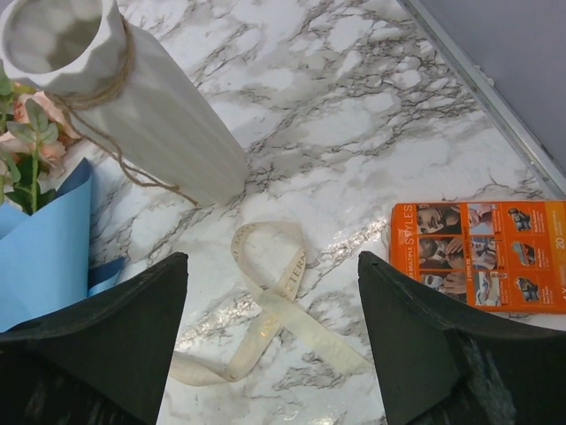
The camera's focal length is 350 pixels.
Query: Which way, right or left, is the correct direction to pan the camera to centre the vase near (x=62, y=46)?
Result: Left.
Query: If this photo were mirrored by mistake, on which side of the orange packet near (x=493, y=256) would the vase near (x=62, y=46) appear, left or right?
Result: Right.
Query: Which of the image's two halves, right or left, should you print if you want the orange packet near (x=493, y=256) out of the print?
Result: Left.
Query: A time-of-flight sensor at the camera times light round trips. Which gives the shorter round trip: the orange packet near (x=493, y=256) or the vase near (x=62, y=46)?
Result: The vase.
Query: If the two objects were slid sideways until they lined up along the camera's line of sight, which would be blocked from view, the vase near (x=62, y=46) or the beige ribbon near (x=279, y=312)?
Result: The beige ribbon.
